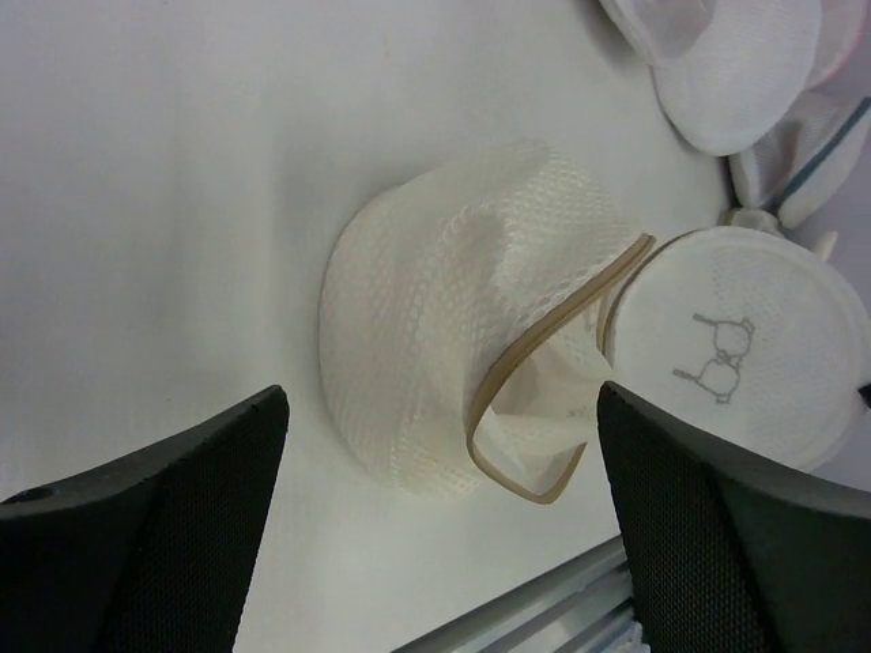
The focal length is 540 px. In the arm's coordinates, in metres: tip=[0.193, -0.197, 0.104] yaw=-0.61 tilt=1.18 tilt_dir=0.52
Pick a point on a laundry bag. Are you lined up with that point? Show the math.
Laundry bag: pixel (464, 367)
Spot straight below the gripper: (268, 393)
Offset right in the image ≈ 0.043 m
Offset up in the image ≈ 0.009 m
Image right, in the arm's axes = (cos(yaw), sin(yaw)) = (cos(-0.61), sin(-0.61)) = (0.820, -0.573)
Image up, in the arm's axes = (-sin(yaw), cos(yaw)) = (0.573, 0.820)
Move = offset right * image right + offset up * image up = 0.043 * (0.820, -0.573) + 0.009 * (0.573, 0.820) = (0.040, -0.017) m
New position = tip + move = (0.193, -0.197) + (0.040, -0.017) = (0.233, -0.214) m
Distance to move = sqrt(0.040^2 + (-0.017)^2) = 0.043 m
Lined up (within 0.02 m)? 0.043 >= 0.02, so no
